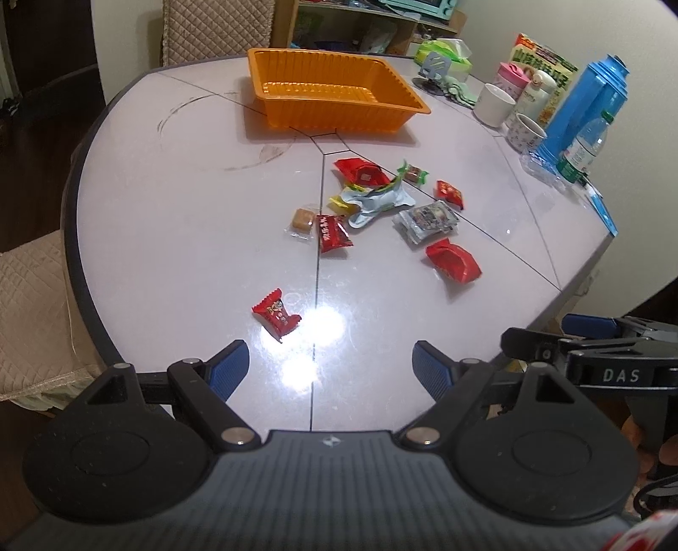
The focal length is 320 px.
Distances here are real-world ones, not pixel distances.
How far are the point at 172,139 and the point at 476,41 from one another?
1.523 m

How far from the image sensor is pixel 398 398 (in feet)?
0.902

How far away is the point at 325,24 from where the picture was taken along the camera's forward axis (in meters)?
1.257

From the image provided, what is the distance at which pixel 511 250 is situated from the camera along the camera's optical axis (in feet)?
1.366

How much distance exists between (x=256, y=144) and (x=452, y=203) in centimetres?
29.5

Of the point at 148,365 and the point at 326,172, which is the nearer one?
the point at 148,365

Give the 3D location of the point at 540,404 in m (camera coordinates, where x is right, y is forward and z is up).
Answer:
(0.053, 0.062, -0.034)

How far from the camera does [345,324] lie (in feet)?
0.996

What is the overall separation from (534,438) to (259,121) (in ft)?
1.630

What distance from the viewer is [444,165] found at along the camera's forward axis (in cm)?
48.6

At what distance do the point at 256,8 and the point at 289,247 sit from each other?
1143 mm

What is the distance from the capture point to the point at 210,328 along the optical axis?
271 millimetres

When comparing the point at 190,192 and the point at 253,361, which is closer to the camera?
the point at 253,361

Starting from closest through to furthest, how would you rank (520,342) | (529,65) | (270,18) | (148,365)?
(520,342) → (148,365) → (529,65) → (270,18)

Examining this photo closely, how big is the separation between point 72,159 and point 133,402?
495mm

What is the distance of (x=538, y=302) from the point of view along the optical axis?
14.90 inches

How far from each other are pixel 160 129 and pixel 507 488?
0.523m

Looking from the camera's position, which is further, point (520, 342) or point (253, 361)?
point (253, 361)

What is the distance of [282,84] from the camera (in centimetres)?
51.7

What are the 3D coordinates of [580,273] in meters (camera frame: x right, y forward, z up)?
(0.449, 0.440, -0.009)

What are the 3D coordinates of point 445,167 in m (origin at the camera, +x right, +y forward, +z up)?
(0.190, 0.484, 0.169)

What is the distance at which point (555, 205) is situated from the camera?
53.0 centimetres

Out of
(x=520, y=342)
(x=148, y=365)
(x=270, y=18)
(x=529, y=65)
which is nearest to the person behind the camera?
(x=520, y=342)
